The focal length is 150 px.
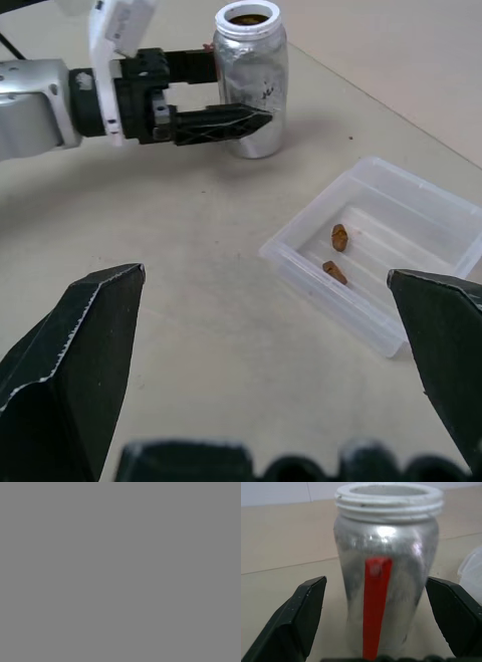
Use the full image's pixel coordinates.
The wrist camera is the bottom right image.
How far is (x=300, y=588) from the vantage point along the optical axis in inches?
2.88

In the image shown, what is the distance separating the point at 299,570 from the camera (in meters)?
0.209

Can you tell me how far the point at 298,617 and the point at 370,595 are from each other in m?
0.031

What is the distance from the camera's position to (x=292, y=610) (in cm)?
6.1

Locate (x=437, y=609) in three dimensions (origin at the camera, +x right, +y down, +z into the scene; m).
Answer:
(0.042, 0.021, 0.083)

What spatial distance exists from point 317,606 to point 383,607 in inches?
1.49

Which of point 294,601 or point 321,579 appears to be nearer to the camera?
point 294,601

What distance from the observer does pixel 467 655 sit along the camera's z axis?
0.062 m

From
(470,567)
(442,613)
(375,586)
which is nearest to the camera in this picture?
(375,586)

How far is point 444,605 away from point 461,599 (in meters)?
0.012

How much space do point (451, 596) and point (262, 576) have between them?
8.61 inches

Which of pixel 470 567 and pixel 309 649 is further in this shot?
pixel 470 567

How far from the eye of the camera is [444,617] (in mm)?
77

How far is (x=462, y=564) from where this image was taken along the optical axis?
0.184 m

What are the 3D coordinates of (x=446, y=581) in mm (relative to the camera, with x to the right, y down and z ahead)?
(47, 5, 83)

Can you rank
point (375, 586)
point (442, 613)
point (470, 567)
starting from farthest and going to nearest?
point (470, 567)
point (442, 613)
point (375, 586)

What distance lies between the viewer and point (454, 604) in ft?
0.228

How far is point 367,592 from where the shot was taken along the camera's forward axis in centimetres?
6.1

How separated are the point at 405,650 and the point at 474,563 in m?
0.157

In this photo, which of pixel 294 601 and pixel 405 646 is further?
pixel 405 646

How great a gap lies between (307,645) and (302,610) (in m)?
0.019

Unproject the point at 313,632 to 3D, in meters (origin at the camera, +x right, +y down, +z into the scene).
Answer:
(-0.025, 0.031, 0.074)

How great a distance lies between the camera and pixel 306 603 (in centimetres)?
6.7
